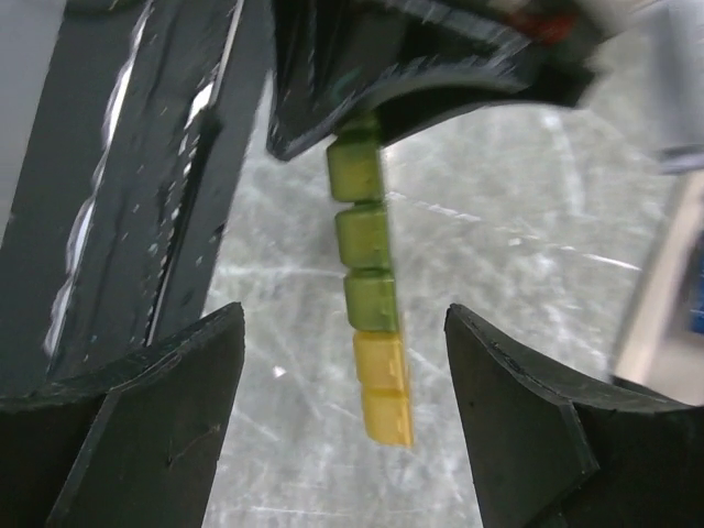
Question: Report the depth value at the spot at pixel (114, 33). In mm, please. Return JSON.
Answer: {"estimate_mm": 335}

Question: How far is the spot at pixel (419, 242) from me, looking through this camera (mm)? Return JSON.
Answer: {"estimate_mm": 386}

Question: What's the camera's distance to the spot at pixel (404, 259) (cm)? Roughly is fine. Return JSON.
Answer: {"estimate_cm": 38}

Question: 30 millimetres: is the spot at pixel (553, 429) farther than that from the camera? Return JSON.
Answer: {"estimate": true}

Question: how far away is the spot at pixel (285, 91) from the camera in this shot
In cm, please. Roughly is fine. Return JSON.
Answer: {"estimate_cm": 18}

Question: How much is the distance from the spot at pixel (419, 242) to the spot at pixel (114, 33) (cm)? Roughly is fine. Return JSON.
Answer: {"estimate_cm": 30}

